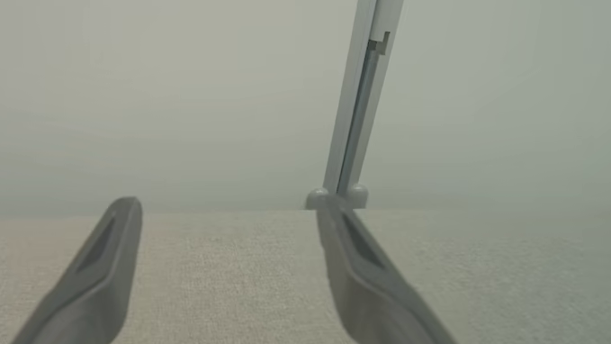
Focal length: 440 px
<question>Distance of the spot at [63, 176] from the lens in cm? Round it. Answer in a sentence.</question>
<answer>It's about 62 cm away.</answer>
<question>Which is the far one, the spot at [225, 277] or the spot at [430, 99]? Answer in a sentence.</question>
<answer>That's the spot at [430, 99].</answer>
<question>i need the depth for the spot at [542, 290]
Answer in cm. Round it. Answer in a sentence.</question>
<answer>The spot at [542, 290] sits about 38 cm away.</answer>
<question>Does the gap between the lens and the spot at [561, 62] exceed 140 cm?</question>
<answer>no</answer>
